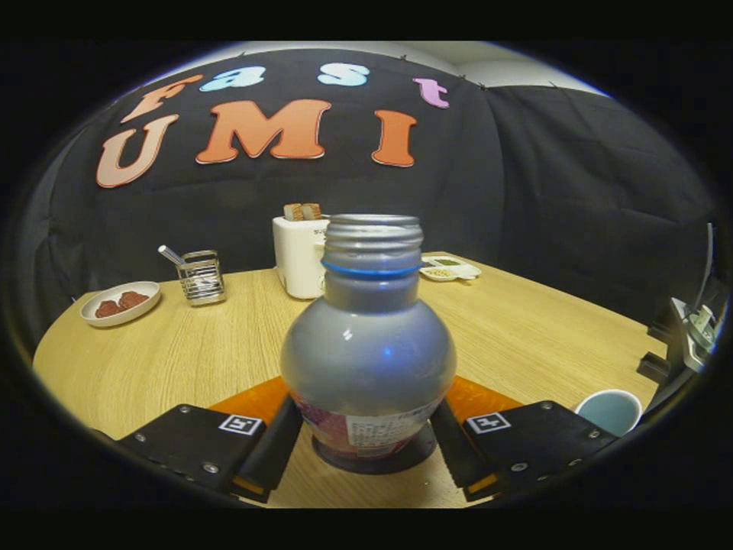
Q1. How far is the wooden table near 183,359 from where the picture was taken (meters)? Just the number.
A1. 0.206

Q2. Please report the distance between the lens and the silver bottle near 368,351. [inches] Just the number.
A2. 3.1

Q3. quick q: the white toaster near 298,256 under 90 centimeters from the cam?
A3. Yes

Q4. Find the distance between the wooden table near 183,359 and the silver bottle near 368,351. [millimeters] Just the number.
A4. 250

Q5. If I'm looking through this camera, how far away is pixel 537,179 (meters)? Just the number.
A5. 0.640

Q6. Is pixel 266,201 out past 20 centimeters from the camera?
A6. Yes

